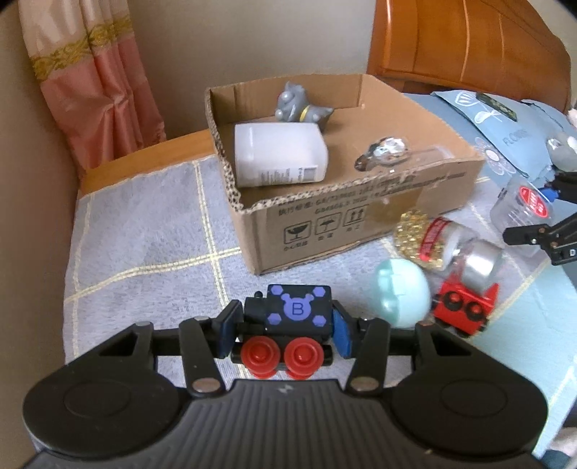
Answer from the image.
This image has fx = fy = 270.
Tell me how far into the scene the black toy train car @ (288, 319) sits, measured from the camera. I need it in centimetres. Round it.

Approx. 13 cm.

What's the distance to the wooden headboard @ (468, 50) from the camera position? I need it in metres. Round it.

Approx. 0.60 m.

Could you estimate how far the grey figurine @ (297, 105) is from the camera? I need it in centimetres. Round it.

Approx. 30 cm.

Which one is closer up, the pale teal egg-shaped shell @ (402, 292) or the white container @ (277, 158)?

The pale teal egg-shaped shell.

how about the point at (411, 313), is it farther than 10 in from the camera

No.

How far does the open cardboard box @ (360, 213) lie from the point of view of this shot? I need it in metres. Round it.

Approx. 0.20 m.

